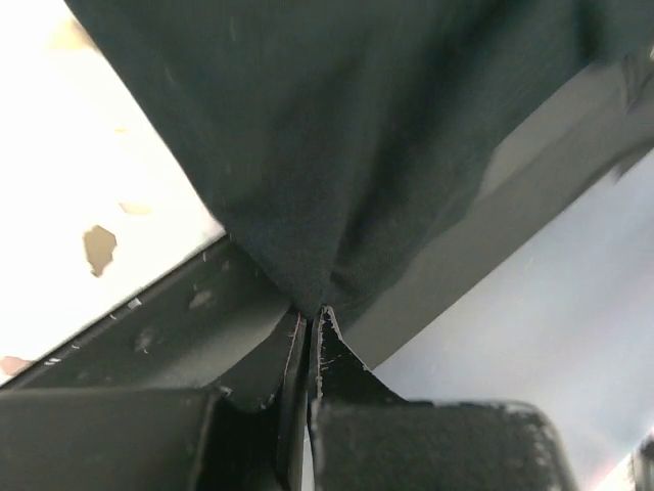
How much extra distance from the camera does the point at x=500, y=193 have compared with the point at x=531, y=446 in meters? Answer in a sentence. I'd say 0.196 meters.
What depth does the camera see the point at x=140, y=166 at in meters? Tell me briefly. Estimated at 0.145 meters.
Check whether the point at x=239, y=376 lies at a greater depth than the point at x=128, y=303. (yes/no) no
